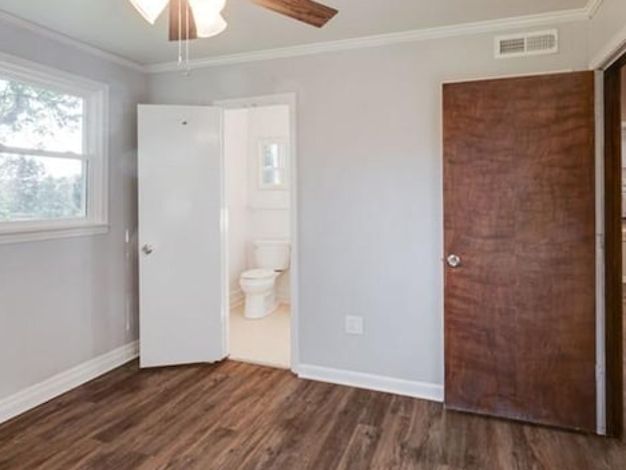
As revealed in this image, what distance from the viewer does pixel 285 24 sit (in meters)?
2.56

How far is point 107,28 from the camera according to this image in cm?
265

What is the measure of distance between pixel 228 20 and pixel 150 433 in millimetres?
2417

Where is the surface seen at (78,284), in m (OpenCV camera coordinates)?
(-1.64, 0.34, 3.00)

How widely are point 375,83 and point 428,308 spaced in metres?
1.52

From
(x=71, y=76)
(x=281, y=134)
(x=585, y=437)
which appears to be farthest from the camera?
(x=281, y=134)

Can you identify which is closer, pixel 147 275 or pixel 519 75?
pixel 519 75

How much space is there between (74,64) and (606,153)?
3.35 meters

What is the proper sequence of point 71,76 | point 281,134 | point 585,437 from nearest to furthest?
point 585,437
point 71,76
point 281,134

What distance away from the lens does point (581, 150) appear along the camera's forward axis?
2261mm

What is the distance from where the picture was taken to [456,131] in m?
2.48

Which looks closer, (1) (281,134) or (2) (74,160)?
(2) (74,160)

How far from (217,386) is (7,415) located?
3.97ft

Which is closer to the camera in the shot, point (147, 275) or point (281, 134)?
point (147, 275)

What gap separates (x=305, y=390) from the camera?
2.93m

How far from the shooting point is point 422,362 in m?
2.81

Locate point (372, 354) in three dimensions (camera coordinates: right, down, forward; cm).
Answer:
(41, 81, 294)

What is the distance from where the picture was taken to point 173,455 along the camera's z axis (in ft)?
7.24

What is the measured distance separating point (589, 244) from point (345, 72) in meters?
1.81

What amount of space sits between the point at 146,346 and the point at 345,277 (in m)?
1.61

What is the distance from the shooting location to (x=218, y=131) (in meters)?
3.25

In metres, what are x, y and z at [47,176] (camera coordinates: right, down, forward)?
(-1.76, -0.39, 2.82)

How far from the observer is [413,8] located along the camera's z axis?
2335mm
